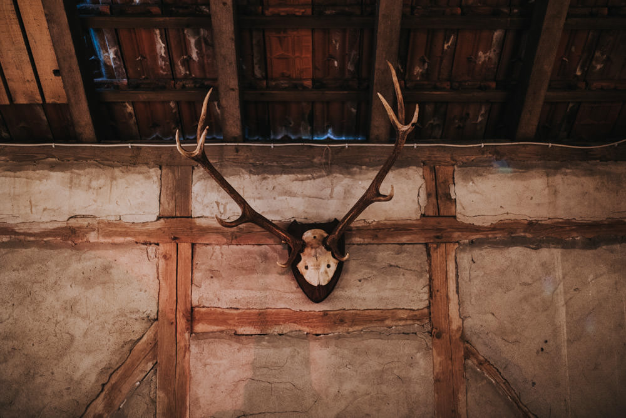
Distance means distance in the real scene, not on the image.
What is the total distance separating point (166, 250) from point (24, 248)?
1014 mm

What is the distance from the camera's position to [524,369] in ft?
7.82

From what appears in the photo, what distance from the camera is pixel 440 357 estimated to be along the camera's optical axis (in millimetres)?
2363

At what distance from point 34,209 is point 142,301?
1.04 metres

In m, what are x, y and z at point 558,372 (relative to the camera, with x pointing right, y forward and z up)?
(1.75, 2.38, -1.17)

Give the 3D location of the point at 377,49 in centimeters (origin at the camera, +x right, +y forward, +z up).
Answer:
(42, 214, 103)

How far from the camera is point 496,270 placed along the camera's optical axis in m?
2.43

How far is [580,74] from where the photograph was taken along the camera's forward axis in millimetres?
2430

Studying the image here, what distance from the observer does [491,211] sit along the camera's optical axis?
246cm

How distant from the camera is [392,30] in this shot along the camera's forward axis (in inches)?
82.6

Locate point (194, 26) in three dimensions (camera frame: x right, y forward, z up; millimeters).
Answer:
(-794, 2242, 1228)

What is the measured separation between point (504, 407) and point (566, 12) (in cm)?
267

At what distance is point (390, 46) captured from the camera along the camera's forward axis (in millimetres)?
2131

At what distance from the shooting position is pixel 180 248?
2.39 meters

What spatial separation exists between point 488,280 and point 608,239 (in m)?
0.95

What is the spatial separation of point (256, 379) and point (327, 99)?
2.06 m

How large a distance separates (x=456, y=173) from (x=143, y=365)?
8.65ft

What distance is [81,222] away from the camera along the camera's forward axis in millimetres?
2404
